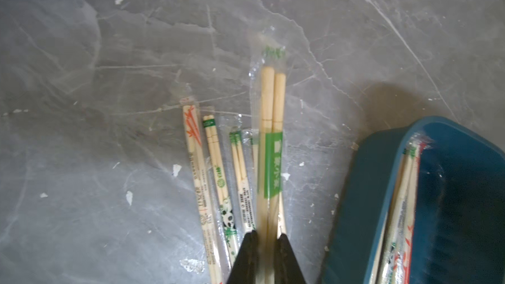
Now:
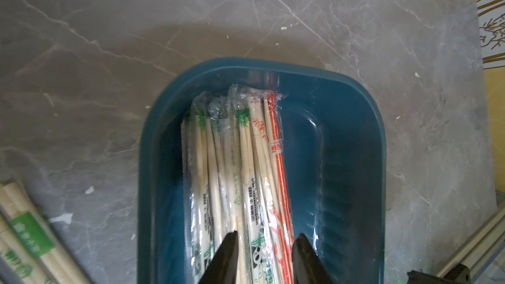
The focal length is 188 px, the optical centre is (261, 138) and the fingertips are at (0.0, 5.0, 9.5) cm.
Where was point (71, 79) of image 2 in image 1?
[314, 95]
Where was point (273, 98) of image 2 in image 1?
[426, 146]
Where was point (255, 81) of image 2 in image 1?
[436, 133]
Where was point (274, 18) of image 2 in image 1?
[425, 91]
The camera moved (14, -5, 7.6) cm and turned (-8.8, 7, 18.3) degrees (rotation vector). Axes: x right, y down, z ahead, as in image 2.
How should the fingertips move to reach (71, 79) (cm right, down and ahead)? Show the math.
Same point in image 1: (314, 95)
Lens distortion: small
With the camera's turn undone = (314, 95) rotated by (8.8, -7, -18.3) degrees = (271, 53)
Shift in x = 271 - 71 = 200 px
Pixels from centre = 271 - 261 = 10 px
Depth = (focal length * move right - pixels from centre * move ahead) / shift = (188 * 14 - 10 * 7.6) / 200 = (2632 - 76) / 200 = 2556 / 200 = 12.8 cm
Right of the camera ~ -13.0 cm
Down from the camera ~ -3.7 cm
From the fingertips = (right, down, depth) - fingertips = (-13.0, -3.7, 12.8) - (0.0, 5.0, 9.5) = (-13.0, -8.7, 3.3) cm
Would the fingertips close on that exact spot? no
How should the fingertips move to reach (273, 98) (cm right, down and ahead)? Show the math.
Same point in image 1: (426, 146)
Lens distortion: small
With the camera's turn undone = (426, 146) rotated by (8.8, -7, -18.3) degrees = (383, 73)
Shift in x = 383 - 273 = 110 px
Pixels from centre = 383 - 261 = 122 px
Depth = (focal length * move right - pixels from centre * move ahead) / shift = (188 * 14 - 122 * 7.6) / 110 = (2632 - 927.2) / 110 = 1704.8 / 110 = 15.5 cm
Right of the camera ~ 1.0 cm
Down from the camera ~ -3.1 cm
From the fingertips = (right, down, depth) - fingertips = (1.0, -3.1, 15.5) - (0.0, 5.0, 9.5) = (1.0, -8.1, 6.0) cm
Would the fingertips close on that exact spot? no
